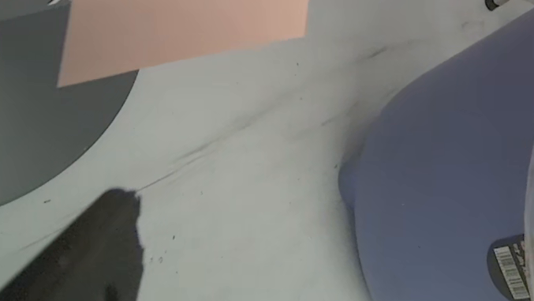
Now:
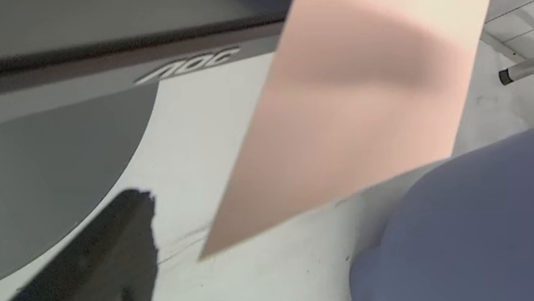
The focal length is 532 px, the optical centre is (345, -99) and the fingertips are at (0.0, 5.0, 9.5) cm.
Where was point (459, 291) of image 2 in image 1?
[416, 175]
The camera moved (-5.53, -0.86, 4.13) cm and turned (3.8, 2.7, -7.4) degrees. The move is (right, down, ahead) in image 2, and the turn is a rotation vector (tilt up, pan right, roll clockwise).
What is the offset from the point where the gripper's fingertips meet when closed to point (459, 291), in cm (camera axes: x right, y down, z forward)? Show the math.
Match in image 1: (416, 175)
Lens distortion: small
With the camera's turn undone = (416, 175) rotated by (-3.8, -2.7, 7.4) degrees = (354, 226)
Shift in x = 354 − 459 = -105 px
Pixels from centre = 354 − 345 = 9 px
Depth = (focal length × move right − pixels from centre × move ahead) ÷ shift = (532 × (-5.53) − 9 × 4.13) ÷ (-105) = (-2941.96 − 37.17) ÷ (-105) = -2979.13 ÷ (-105) = 28.4 cm
Right of the camera ≈ 6.1 cm
Down from the camera ≈ 19.5 cm
Offset = (right, down, depth) − fingertips = (6.1, 19.5, 28.4) − (0.0, 5.0, 9.5) = (6.1, 14.5, 18.9) cm
Between the fingers? no
